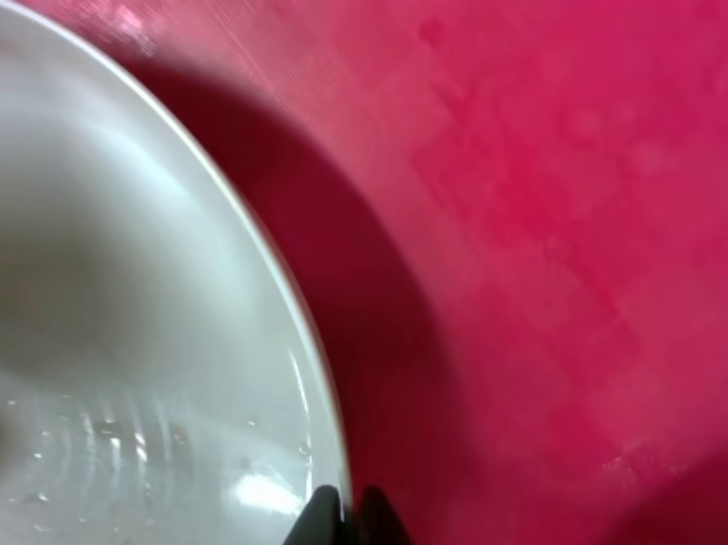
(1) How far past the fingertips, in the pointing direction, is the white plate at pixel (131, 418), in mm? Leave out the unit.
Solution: 27
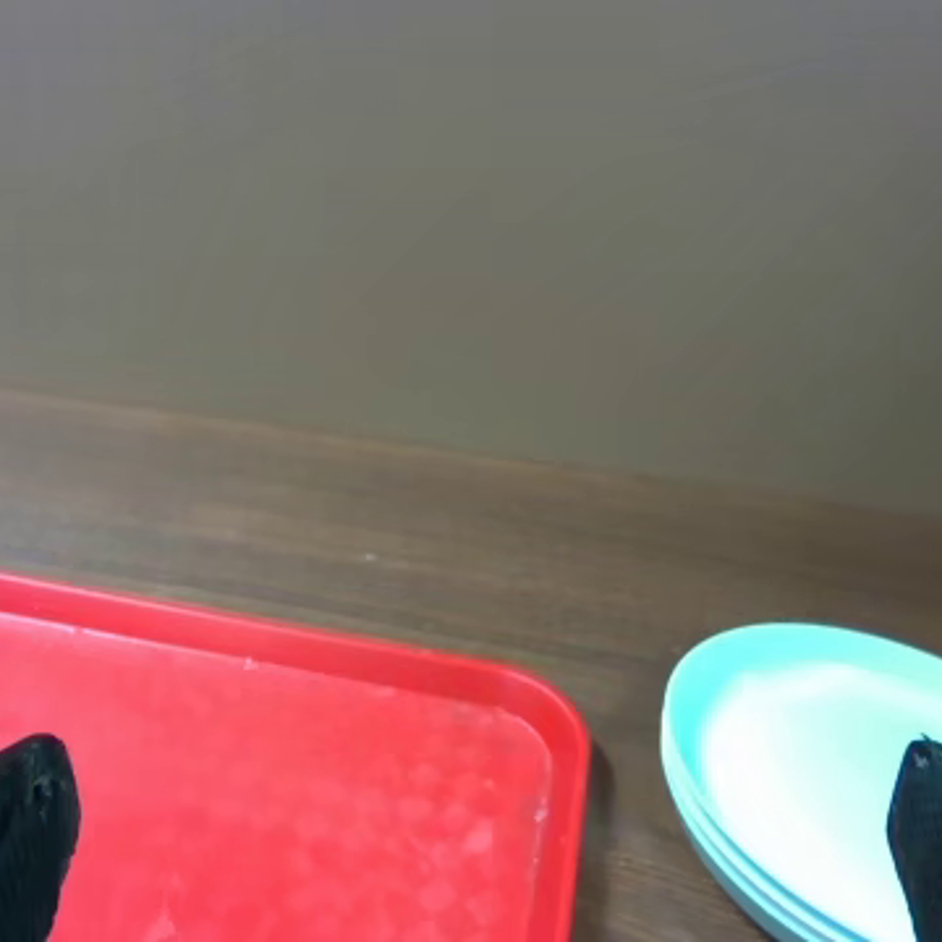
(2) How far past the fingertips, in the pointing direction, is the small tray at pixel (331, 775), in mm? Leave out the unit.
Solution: 185
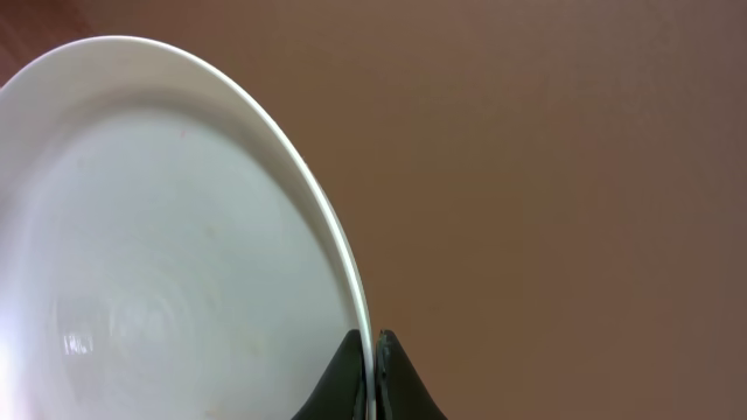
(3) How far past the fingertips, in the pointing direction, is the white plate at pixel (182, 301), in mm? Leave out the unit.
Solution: 39
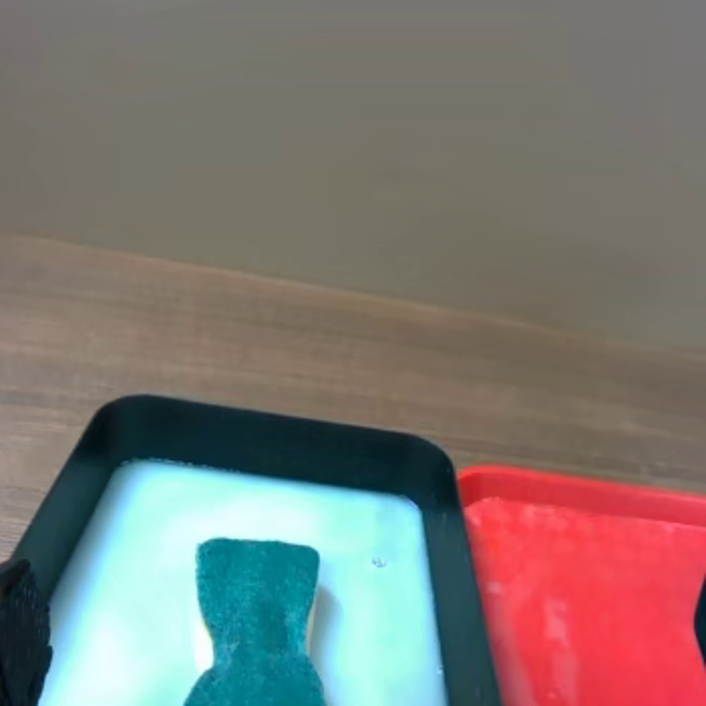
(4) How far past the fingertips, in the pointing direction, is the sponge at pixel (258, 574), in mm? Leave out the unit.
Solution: 134
